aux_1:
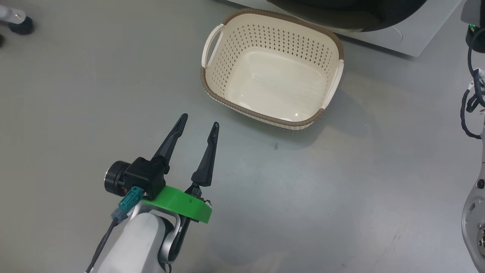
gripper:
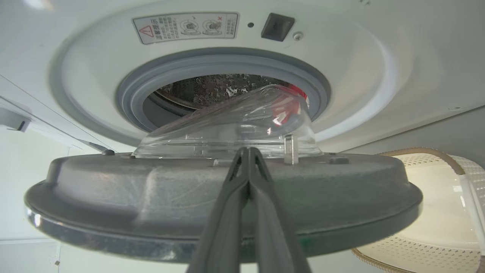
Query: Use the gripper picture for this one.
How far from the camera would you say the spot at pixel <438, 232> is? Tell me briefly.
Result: 12.9 inches or so.
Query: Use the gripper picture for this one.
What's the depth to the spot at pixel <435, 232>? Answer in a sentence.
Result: It's 13.0 inches away.
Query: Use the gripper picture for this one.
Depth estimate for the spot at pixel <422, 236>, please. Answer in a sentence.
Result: It's 13.9 inches away.
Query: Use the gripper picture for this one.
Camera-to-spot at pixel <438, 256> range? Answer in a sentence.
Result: It's about 12.7 inches away.
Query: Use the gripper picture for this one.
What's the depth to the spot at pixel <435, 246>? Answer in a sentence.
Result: It's roughly 12.9 inches from the lens.
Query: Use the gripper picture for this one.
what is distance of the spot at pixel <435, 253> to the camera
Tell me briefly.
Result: Around 12.9 inches.
